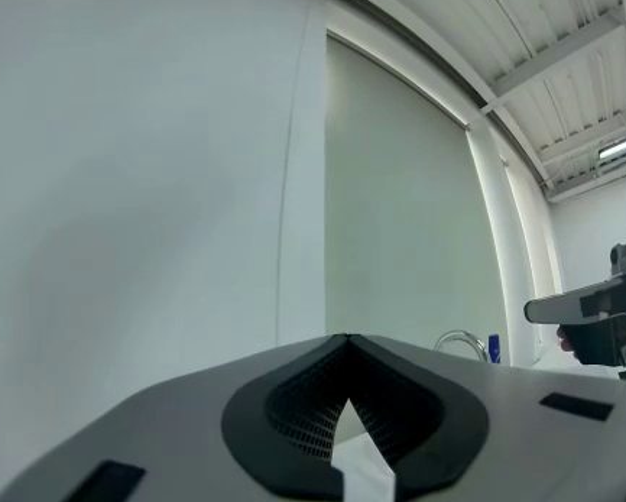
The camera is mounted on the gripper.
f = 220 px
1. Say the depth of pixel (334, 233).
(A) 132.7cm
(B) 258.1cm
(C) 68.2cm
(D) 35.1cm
C
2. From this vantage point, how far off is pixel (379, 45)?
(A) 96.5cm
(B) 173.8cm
A
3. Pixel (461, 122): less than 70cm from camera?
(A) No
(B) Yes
A
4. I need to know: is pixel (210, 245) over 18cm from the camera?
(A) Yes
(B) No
A
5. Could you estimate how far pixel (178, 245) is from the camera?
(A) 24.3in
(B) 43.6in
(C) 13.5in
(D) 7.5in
C
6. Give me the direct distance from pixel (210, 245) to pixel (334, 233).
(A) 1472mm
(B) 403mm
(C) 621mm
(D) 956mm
B
